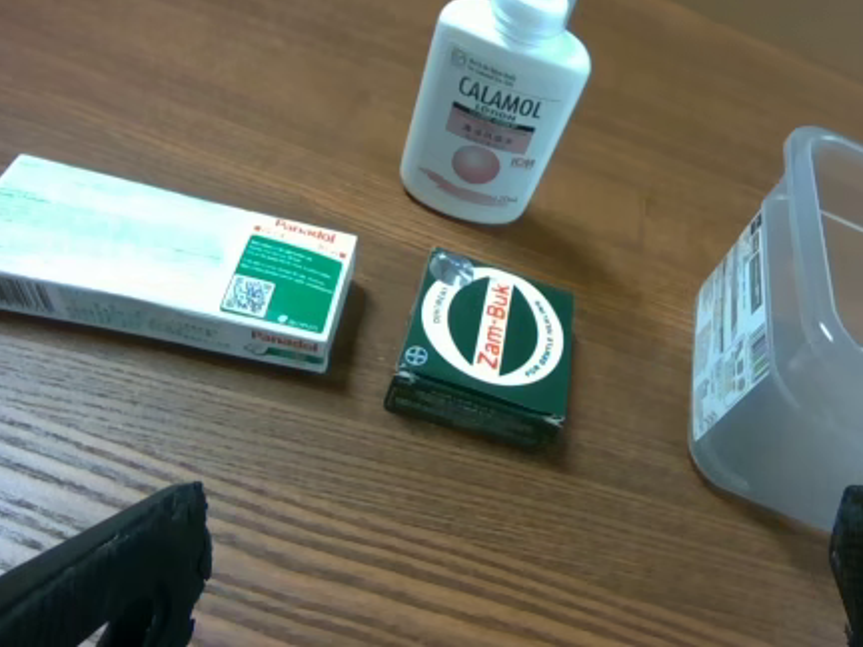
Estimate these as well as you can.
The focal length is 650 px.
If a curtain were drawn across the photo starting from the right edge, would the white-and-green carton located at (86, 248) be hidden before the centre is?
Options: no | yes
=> no
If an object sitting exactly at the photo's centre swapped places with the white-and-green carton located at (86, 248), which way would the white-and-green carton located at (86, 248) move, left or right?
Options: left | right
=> right
